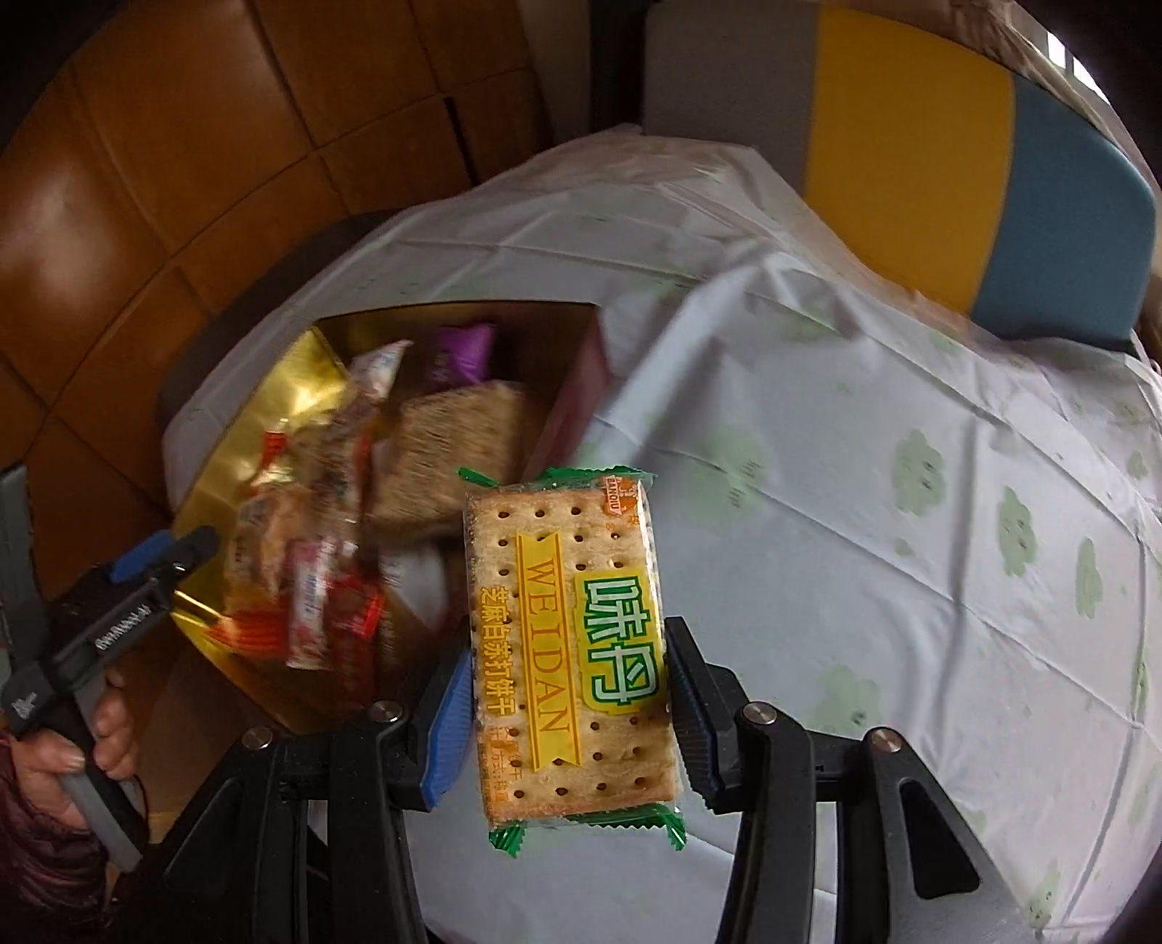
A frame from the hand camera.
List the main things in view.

Packaged crackers, gold-lined box of snacks, patterned white cloth, grippers, a hand, brown panels, grey-yellow-blue cushioned panel

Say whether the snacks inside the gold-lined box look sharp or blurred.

Somewhat blurred

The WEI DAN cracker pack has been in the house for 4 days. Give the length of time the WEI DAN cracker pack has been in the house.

4 days

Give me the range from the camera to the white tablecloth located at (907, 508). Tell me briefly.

Roughly 20.9 centimetres from the viewpoint.

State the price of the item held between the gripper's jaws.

Can't tell from the photo

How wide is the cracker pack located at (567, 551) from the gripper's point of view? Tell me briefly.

Maybe 4.5 centimetres.

